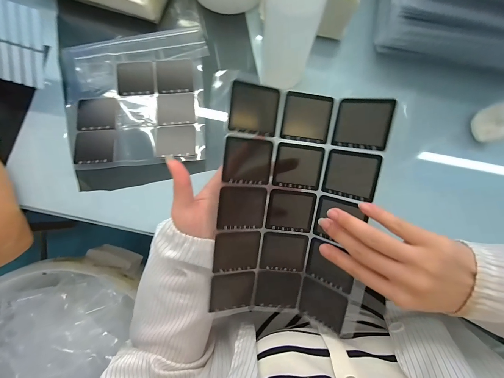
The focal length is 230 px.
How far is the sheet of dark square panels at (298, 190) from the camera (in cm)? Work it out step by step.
Edges: (367, 98), (338, 335)
Actual span ~ 26.3 cm
Apparent span = sqrt((367 - 338)**2 + (335 - 98)**2) = 239 px
Distance from the camera = focal length * actual span / apparent span = 230 * 26.3 / 239 = 25.3 cm
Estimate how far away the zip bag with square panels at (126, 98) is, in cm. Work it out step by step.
Edges: (66, 98), (201, 98)
Actual span ~ 20.9 cm
Apparent span = 201 - 66 = 135 px
Distance from the camera = focal length * actual span / apparent span = 230 * 20.9 / 135 = 35.6 cm
